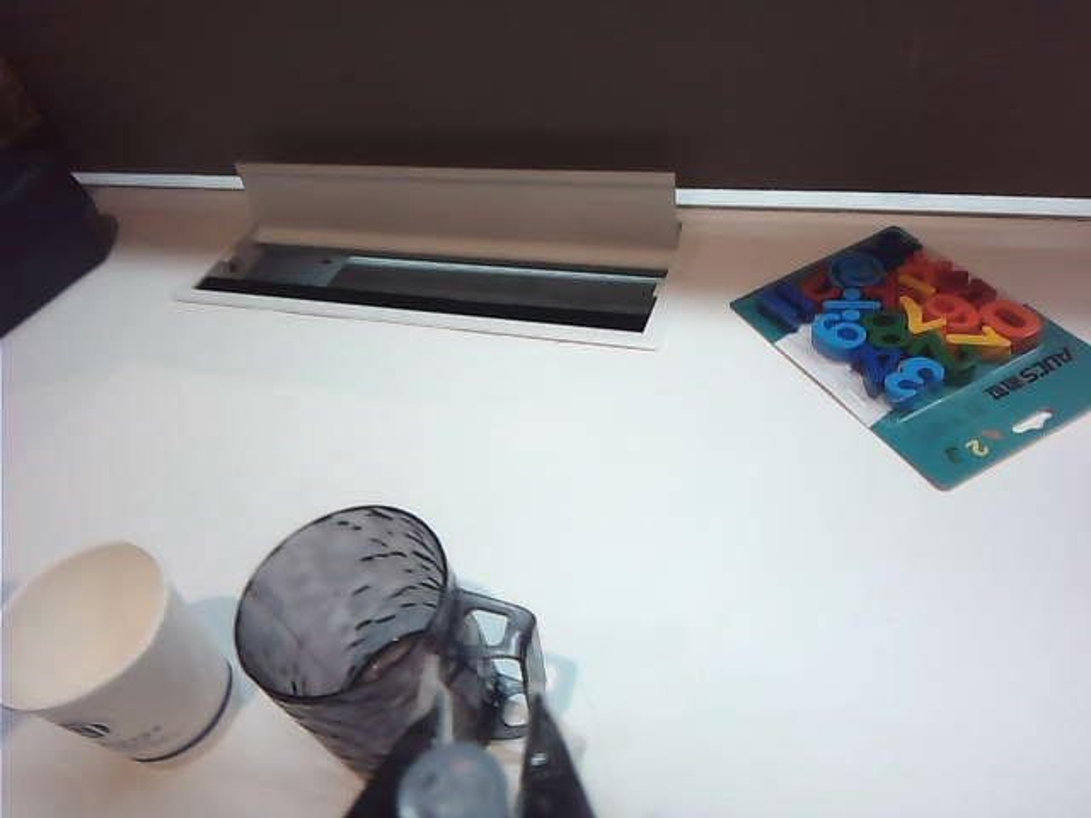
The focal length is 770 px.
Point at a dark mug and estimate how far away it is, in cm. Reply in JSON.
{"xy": [358, 631], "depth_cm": 34.2}
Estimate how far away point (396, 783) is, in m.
0.080
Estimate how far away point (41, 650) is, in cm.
31.7
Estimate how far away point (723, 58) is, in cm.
48.0
